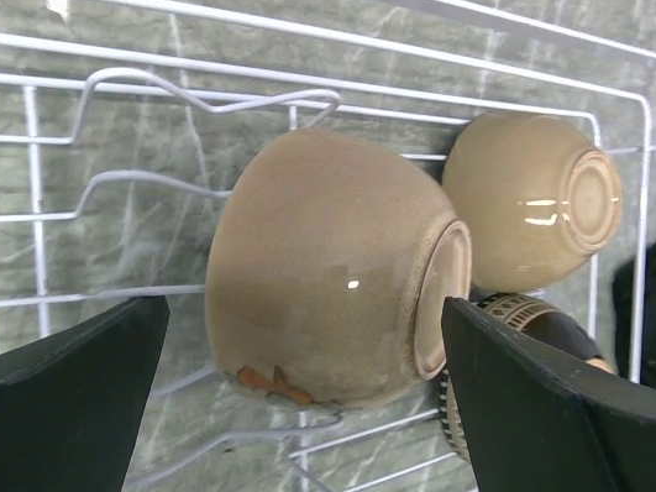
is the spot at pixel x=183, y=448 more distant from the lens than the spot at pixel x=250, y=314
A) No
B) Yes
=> B
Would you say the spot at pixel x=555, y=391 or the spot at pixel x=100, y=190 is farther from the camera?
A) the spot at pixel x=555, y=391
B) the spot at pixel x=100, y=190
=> B
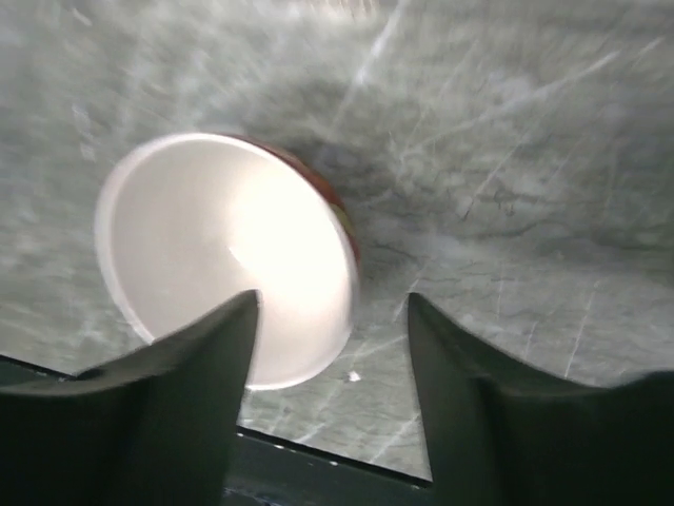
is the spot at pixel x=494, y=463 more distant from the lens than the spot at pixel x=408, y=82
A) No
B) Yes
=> A
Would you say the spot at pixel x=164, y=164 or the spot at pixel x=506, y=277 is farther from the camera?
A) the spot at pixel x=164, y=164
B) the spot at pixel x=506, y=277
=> B
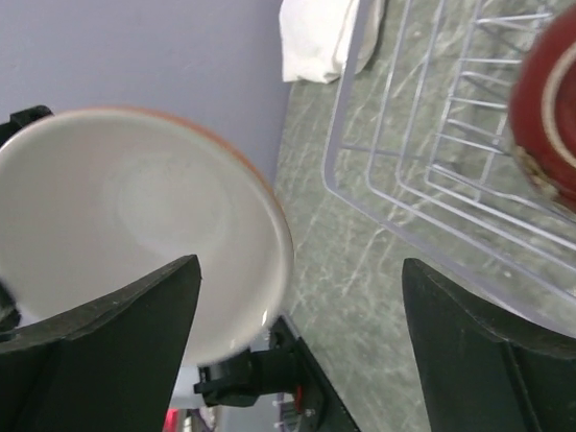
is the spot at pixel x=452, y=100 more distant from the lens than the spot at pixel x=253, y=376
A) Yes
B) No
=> B
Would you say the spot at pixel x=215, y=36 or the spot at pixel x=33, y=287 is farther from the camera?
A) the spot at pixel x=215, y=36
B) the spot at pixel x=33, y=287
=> A
